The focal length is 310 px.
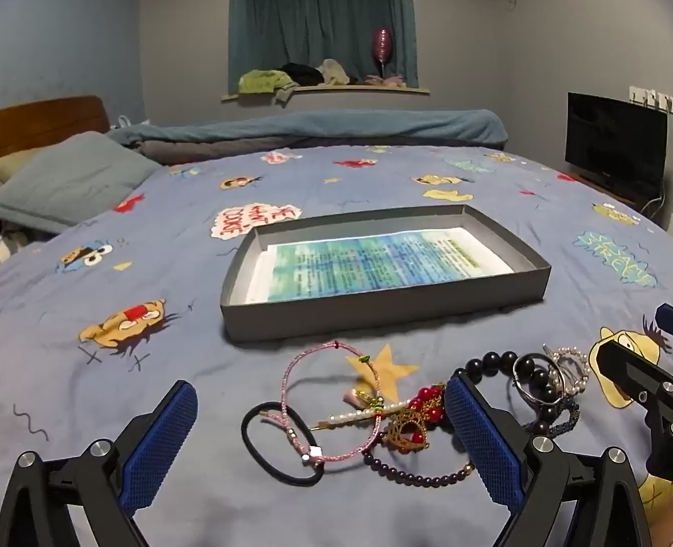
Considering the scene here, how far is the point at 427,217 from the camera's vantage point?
408 mm

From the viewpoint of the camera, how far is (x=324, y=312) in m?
0.230

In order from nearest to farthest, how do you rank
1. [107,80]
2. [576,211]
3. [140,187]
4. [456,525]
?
[456,525] → [576,211] → [140,187] → [107,80]

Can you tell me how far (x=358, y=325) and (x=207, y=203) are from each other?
514mm

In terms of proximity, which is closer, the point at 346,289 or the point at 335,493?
the point at 335,493

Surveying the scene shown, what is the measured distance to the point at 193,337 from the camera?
240mm

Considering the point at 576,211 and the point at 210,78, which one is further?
the point at 210,78

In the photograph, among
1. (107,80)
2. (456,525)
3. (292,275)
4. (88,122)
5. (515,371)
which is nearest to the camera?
(456,525)

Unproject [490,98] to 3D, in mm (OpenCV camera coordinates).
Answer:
(1366, -1561, 2164)

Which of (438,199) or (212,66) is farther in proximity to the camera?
(212,66)

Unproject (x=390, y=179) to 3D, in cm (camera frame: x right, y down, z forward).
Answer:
(12.6, -21.8, 68.9)

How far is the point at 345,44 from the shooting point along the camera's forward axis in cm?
237.2

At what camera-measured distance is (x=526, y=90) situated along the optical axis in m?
1.710

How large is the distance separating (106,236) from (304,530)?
591 millimetres

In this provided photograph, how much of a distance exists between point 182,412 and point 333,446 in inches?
4.36

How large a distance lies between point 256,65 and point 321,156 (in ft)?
6.246

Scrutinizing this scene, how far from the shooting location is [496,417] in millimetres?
74

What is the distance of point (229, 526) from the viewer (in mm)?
121

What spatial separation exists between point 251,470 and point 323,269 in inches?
8.88

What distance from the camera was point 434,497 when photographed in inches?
5.39

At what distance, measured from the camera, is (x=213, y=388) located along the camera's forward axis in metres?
0.194

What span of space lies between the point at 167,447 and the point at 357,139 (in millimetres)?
1308

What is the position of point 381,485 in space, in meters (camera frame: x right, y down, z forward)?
(0.028, 0.122, 0.147)
